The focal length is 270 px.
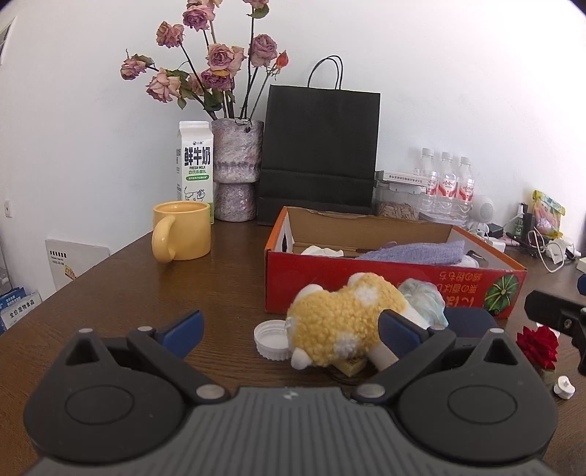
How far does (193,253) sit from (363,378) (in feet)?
1.02

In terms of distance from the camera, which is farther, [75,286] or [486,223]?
[486,223]

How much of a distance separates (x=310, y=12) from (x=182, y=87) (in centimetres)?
42.2

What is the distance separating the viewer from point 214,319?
26.6 cm

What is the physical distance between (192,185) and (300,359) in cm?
48.5

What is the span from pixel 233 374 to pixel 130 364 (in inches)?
5.20

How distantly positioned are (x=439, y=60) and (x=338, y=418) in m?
0.87

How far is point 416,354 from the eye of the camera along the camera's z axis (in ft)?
0.24

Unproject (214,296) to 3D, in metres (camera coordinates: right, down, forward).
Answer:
(-0.090, 0.061, 0.311)

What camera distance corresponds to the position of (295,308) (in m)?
0.19

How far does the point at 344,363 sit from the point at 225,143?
52.3cm

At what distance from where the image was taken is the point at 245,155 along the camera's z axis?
584mm

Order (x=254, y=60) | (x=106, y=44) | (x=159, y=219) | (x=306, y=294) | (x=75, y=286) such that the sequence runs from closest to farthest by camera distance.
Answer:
(x=306, y=294)
(x=75, y=286)
(x=159, y=219)
(x=254, y=60)
(x=106, y=44)

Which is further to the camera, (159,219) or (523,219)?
(523,219)

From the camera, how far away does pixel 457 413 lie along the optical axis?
4.4cm

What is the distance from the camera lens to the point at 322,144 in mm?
572

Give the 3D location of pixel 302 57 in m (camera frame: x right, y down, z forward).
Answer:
(0.031, -0.495, 0.602)

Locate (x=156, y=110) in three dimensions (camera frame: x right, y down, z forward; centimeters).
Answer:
(-39.4, -39.2, 66.3)

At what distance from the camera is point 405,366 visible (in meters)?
0.07

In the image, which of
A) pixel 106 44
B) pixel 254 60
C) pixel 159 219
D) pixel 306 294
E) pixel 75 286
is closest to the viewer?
pixel 306 294

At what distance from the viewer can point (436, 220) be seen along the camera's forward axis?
22.55 inches

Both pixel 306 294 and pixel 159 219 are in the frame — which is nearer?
pixel 306 294

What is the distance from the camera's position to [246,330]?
25.6cm
